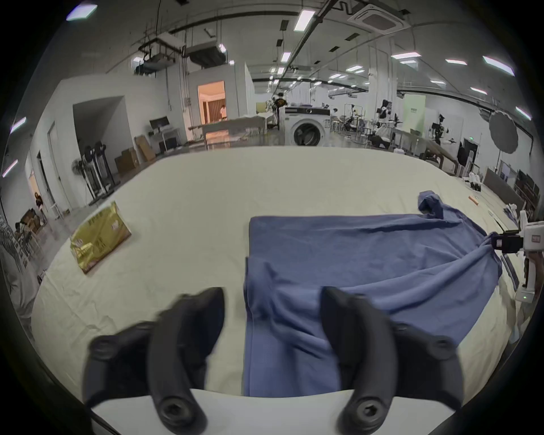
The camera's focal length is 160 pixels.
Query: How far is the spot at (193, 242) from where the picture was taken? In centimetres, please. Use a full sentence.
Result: The distance between the lens and the spot at (193, 242) is 25.5 centimetres.
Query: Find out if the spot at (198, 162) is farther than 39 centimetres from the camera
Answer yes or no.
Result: Yes
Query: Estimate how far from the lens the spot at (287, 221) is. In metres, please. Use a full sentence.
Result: From the lens, the spot at (287, 221) is about 0.284 metres away.
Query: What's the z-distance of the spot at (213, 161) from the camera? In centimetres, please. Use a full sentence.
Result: Along the camera's viewing axis, the spot at (213, 161) is 65.5 centimetres out.
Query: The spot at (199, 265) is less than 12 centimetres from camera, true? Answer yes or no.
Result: No
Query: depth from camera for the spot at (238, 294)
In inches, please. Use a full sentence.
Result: From the lens, the spot at (238, 294) is about 7.2 inches away.
